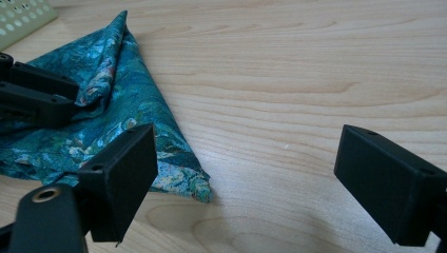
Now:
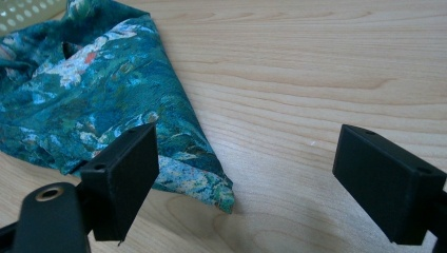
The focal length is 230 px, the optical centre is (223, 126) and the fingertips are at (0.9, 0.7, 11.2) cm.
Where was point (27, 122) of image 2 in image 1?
[19, 143]
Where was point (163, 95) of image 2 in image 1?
[141, 102]
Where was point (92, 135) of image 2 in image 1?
[79, 149]
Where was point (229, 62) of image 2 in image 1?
[206, 73]
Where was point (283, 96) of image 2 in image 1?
[257, 103]
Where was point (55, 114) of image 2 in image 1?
[46, 133]
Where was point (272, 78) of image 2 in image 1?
[247, 86]
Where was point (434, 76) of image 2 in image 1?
[393, 78]
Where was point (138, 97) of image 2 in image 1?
[119, 108]
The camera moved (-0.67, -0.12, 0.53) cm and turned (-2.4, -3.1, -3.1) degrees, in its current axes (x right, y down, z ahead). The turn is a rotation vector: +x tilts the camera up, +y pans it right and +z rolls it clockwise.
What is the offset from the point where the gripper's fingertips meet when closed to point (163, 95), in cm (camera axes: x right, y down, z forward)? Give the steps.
In image 1: (141, 102)
Lens distortion: small
Corrected for the turn = (141, 102) rotated by (2.4, 3.1, 3.1) degrees = (156, 89)
Disparity in x = 156 − 163 = -7 px, too small to triangulate
Estimated depth ≈ 14.9 cm
Right of the camera = (x − centre x) × depth ÷ focal length = (163 − 223) × 14.9 ÷ 230 = -3.9 cm
Down from the camera = (y − centre y) × depth ÷ focal length = (95 − 126) × 14.9 ÷ 230 = -2.0 cm
From the fingertips = (right, down, depth) − fingertips = (-3.9, -2.0, 14.9) − (0.9, 0.7, 11.2) = (-4.8, -2.7, 3.7) cm
Between the fingers? no
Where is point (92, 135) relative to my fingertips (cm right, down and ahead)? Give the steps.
In image 1: (79, 149)
Lens distortion: small
Corrected for the turn = (79, 149) rotated by (2.4, 3.1, 3.1) degrees = (95, 132)
Disparity in x = 95 − 92 = 3 px, too small to triangulate
Estimated depth ≈ 13.8 cm
Right of the camera = (x − centre x) × depth ÷ focal length = (92 − 223) × 13.8 ÷ 230 = -7.9 cm
Down from the camera = (y − centre y) × depth ÷ focal length = (135 − 126) × 13.8 ÷ 230 = 0.5 cm
From the fingertips = (right, down, depth) − fingertips = (-7.9, 0.5, 13.8) − (0.9, 0.7, 11.2) = (-8.8, -0.2, 2.6) cm
Between the fingers? no
